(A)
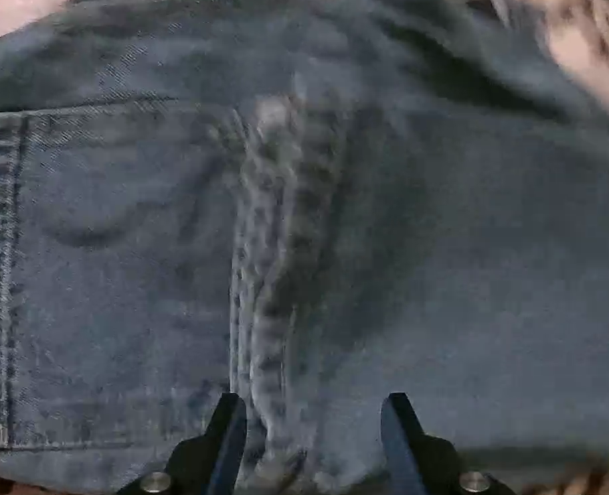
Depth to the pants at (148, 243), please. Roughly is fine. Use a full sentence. From the lens, the pants at (148, 243) are about 15 cm away.
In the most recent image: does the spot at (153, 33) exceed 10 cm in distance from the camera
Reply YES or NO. YES
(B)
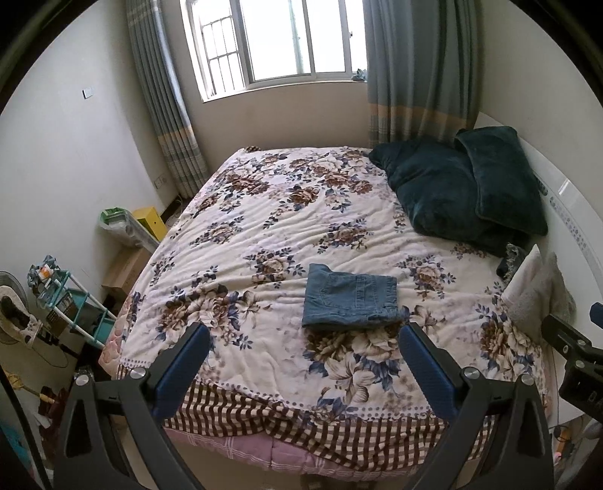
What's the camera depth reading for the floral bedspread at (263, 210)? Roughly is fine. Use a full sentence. The distance between the lens and the floral bedspread at (263, 210) is 113 cm.
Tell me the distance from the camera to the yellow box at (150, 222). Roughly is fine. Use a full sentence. The yellow box at (150, 222) lies at roughly 159 cm from the camera.
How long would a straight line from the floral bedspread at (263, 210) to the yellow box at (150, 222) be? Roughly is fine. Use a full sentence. Measured in 3D, the distance from the floral bedspread at (263, 210) to the yellow box at (150, 222) is 116 cm.
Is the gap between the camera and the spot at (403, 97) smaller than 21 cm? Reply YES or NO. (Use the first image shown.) YES
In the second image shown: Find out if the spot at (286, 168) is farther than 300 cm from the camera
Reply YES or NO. NO
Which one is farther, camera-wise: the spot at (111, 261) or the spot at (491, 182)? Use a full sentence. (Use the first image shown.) In terms of distance to the camera, between the spot at (111, 261) and the spot at (491, 182) the larger belongs to the spot at (491, 182).
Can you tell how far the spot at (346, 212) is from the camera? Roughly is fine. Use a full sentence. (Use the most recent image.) In camera coordinates, the spot at (346, 212) has a depth of 106 cm.
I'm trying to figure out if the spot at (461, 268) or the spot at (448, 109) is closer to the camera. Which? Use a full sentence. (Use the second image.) Out of the spot at (461, 268) and the spot at (448, 109), closest to the camera is the spot at (461, 268).
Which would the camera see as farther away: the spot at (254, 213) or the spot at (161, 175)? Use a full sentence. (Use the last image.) Of the spot at (254, 213) and the spot at (161, 175), the one farther from the camera is the spot at (161, 175).
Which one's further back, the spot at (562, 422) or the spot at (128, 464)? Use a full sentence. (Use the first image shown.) Of the spot at (562, 422) and the spot at (128, 464), the more distant from the viewpoint is the spot at (562, 422).
